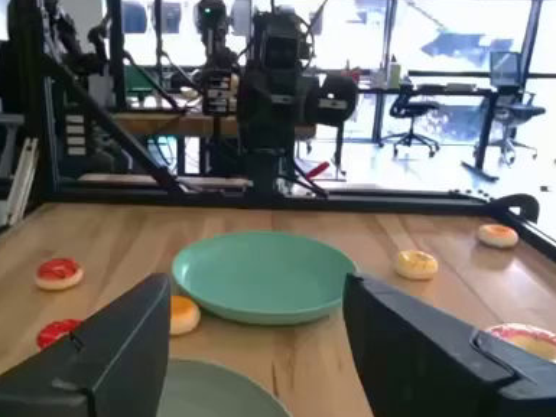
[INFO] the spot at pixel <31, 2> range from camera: 656 millimeters
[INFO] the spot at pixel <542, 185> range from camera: 4103 millimeters
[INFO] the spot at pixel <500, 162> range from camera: 4253 millimeters
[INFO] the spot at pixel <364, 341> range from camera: 97 millimeters
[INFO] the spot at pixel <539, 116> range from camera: 4172 millimeters
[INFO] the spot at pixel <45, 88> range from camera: 694 millimeters
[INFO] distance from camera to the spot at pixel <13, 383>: 55 millimeters
